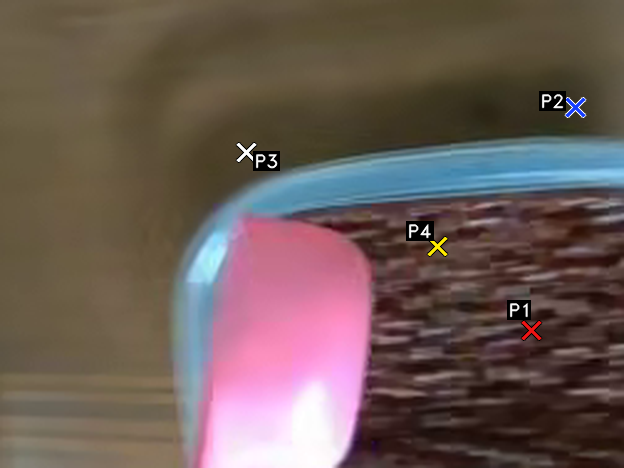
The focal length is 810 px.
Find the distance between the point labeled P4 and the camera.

approx. 25.1 centimeters

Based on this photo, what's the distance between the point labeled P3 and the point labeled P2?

approx. 11.4 centimeters

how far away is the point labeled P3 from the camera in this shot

approx. 30.1 centimeters

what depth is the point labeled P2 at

approx. 28.5 centimeters

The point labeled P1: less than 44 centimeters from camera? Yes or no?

yes

